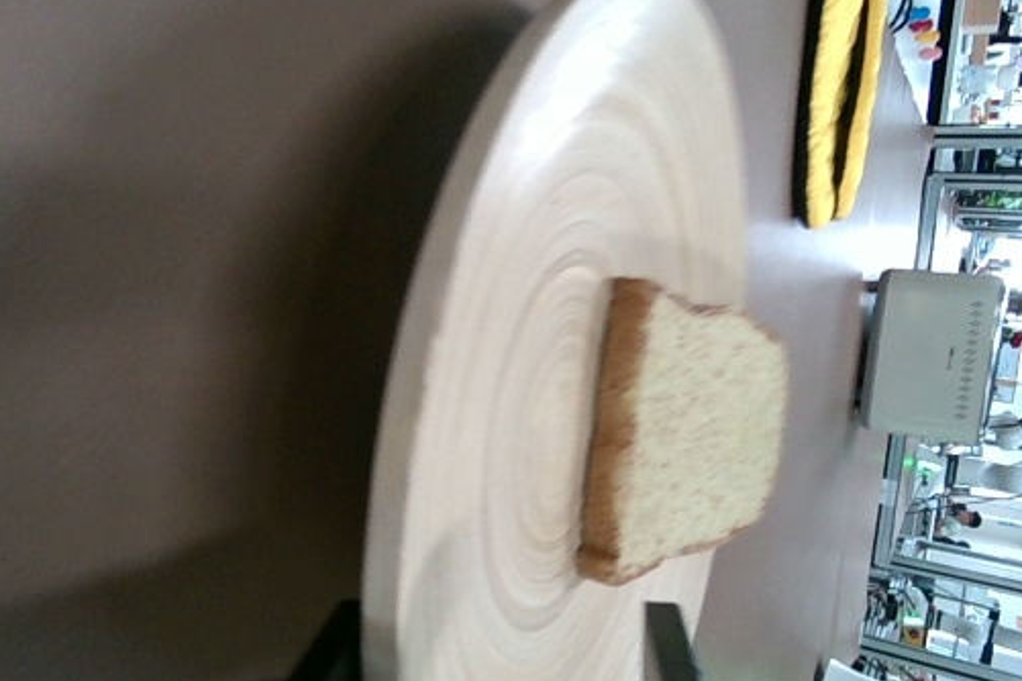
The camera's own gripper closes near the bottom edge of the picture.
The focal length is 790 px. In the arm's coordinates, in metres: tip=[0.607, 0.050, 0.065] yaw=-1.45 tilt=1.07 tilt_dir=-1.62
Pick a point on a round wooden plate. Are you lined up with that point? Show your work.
Round wooden plate: pixel (596, 172)
Where the gripper would land if lowered straight down: (265, 591)
Error right in the image ≈ 0.117 m
Error up in the image ≈ 0.102 m
Image right, in the arm's axes = (cos(yaw), sin(yaw)) = (cos(-1.45), sin(-1.45)) = (0.121, -0.993)
Image up, in the arm's axes = (-sin(yaw), cos(yaw)) = (0.993, 0.121)
Move = error right · image right + error up · image up = 0.117 · (0.121, -0.993) + 0.102 · (0.993, 0.121) = (0.115, -0.104) m
New position = tip + move = (0.607, 0.050) + (0.115, -0.104) = (0.722, -0.054) m
Distance to move = √(0.115² + (-0.104)²) = 0.155 m
Lined up (within 0.02 m)? 0.155 ≥ 0.02, so no
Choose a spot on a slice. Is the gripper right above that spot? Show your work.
Slice: pixel (690, 406)
Where the gripper would land if lowered straight down: (265, 591)
Error right in the image ≈ 0.179 m
Error up in the image ≈ 0.007 m
Image right, in the arm's axes = (cos(yaw), sin(yaw)) = (cos(-1.45), sin(-1.45)) = (0.121, -0.993)
Image up, in the arm's axes = (-sin(yaw), cos(yaw)) = (0.993, 0.121)
Move = error right · image right + error up · image up = 0.179 · (0.121, -0.993) + 0.007 · (0.993, 0.121) = (0.029, -0.177) m
New position = tip + move = (0.607, 0.050) + (0.029, -0.177) = (0.636, -0.127) m
Distance to move = √(0.029² + (-0.177)²) = 0.179 m
Lined up (within 0.02 m)? 0.179 ≥ 0.02, so no
